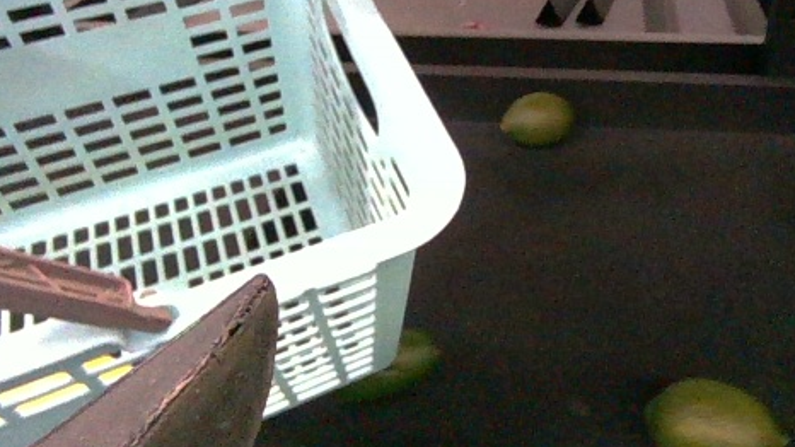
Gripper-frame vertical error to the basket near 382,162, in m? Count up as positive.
-0.112
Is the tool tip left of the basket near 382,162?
No.
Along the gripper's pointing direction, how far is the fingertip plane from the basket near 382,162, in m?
0.227
